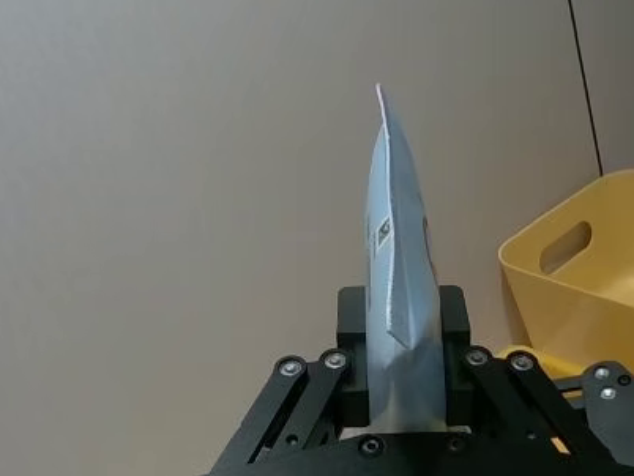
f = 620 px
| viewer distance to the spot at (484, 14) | 492 millimetres |
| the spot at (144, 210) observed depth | 378 millimetres |
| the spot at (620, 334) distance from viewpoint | 439 millimetres |
